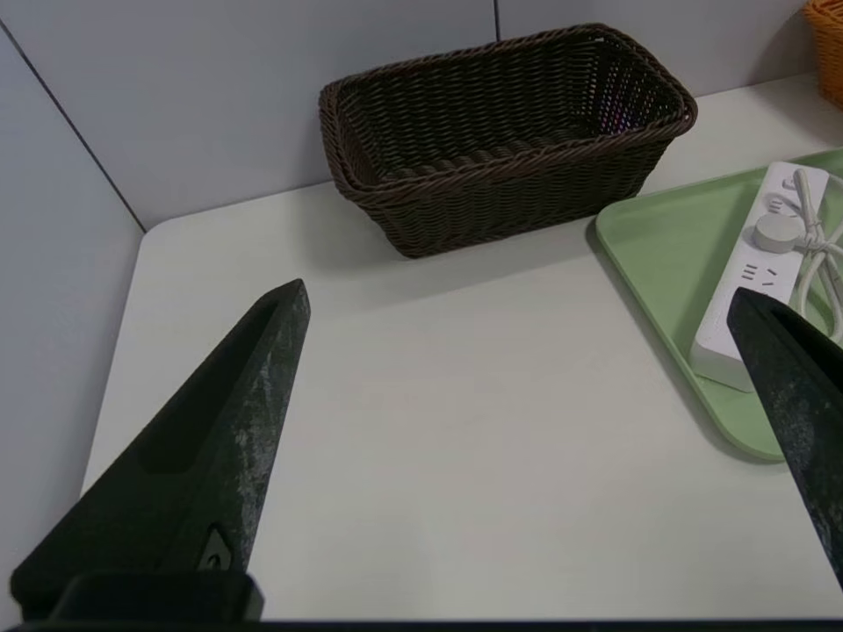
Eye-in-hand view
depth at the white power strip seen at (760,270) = 41 centimeters
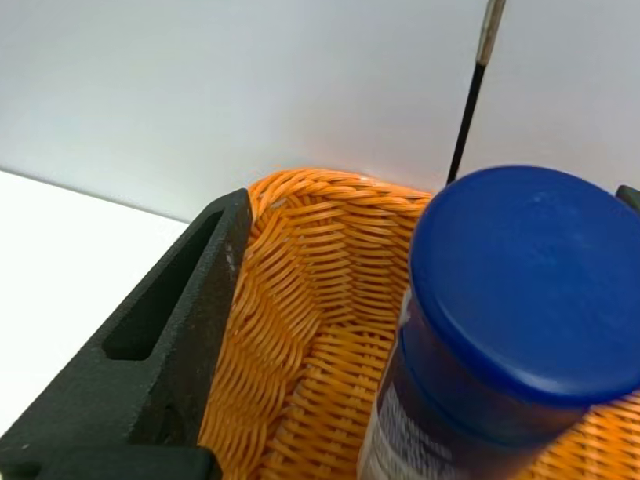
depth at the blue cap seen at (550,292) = 9 centimeters
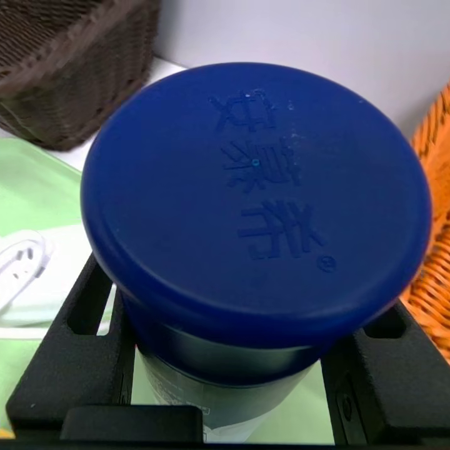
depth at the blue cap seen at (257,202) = 6 centimeters
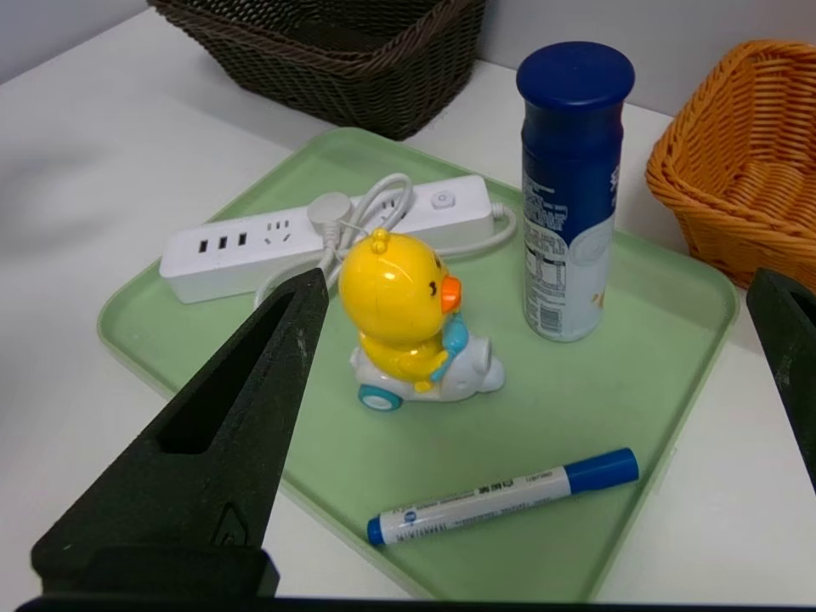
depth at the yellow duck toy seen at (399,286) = 25 centimeters
